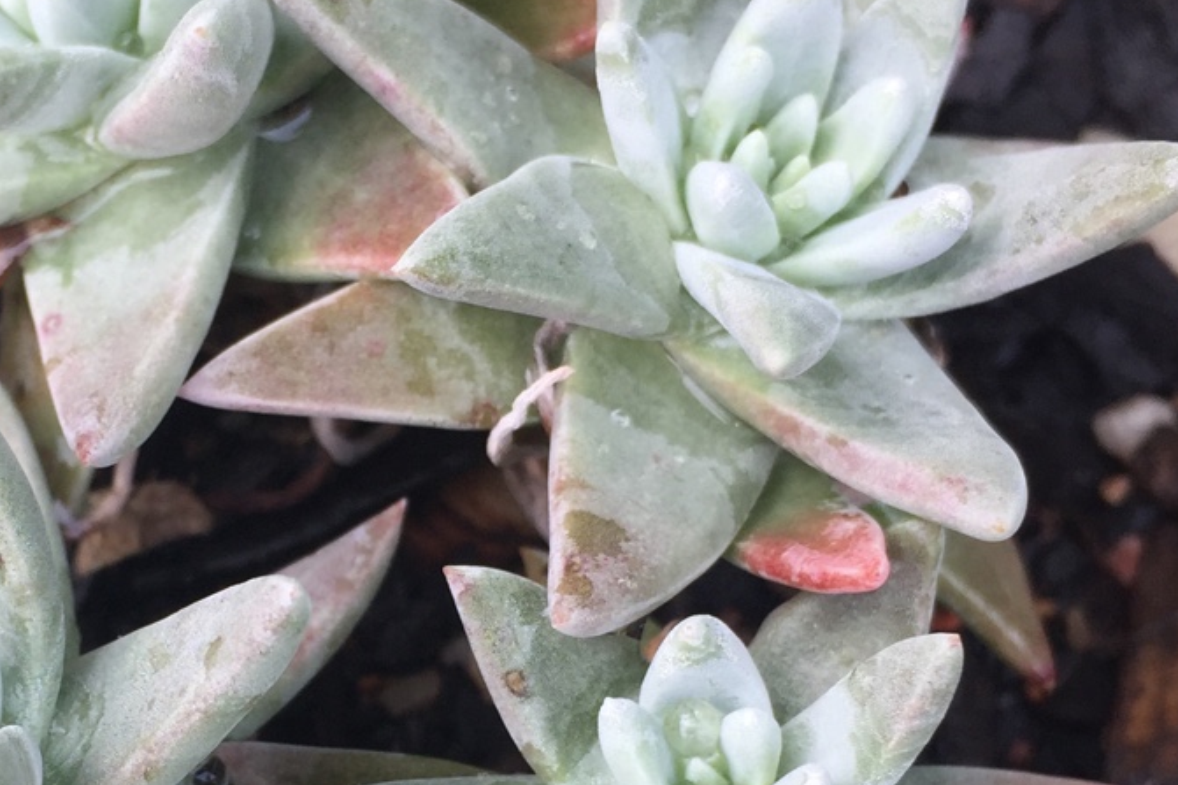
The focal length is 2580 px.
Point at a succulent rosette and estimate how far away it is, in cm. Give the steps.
Location: (704, 227)
Opposite edges: (211, 401), (962, 14)
Apparent size = √((962 - 211)² + (401 - 14)²) = 845 px
Real size ≈ 8.2 cm
Distance = focal length × real size / apparent size = 2580 × 8.2 / 845 = 25.0 cm
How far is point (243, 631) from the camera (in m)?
0.230
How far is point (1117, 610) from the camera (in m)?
0.320
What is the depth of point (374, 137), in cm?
26.5
